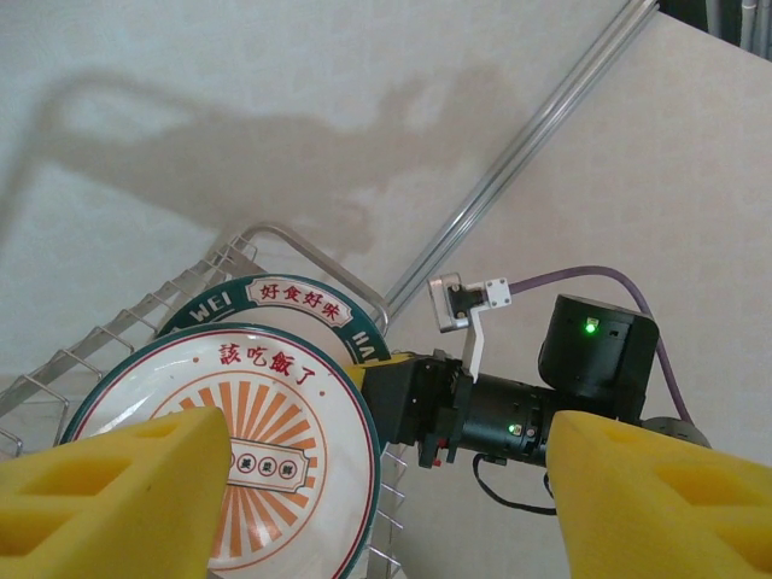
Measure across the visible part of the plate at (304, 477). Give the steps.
Actual size ≈ 17.6 cm
Edge pixels: (139, 350), (363, 544)
Size in pixels = √((363 − 139)² + (544 − 350)²) = 296 px
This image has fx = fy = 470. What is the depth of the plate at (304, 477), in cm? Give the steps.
Distance from the camera = focal length × actual size / size in pixels = 470 × 17.6 / 296 = 27.9 cm
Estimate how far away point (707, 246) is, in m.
0.649
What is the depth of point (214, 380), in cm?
28.8
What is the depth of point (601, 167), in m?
0.744
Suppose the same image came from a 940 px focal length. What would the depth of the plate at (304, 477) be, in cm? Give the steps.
Distance from the camera = focal length × actual size / size in pixels = 940 × 17.6 / 296 = 55.9 cm
